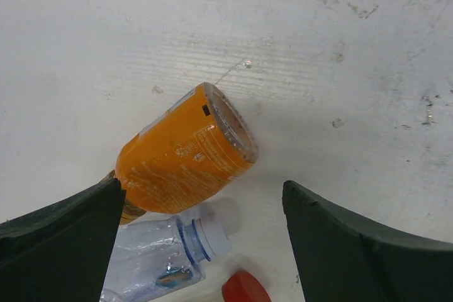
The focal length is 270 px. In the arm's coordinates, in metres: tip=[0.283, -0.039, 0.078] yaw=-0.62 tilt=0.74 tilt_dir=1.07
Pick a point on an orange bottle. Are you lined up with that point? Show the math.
Orange bottle: pixel (194, 149)
Spot straight below the gripper: (204, 179)
Error right in the image ≈ -0.005 m
Error up in the image ≈ 0.020 m
Image right, in the arm's axes = (cos(yaw), sin(yaw)) = (cos(-0.62), sin(-0.62)) = (0.814, -0.581)
Image up, in the arm's axes = (-sin(yaw), cos(yaw)) = (0.581, 0.814)
Move = error right · image right + error up · image up = -0.005 · (0.814, -0.581) + 0.020 · (0.581, 0.814) = (0.008, 0.019) m
Target = tip + move = (0.283, -0.039) + (0.008, 0.019) = (0.291, -0.020) m
Length of the move = √(0.008² + 0.019²) = 0.021 m
Lined up (within 0.02 m)? 0.021 ≥ 0.02, so no
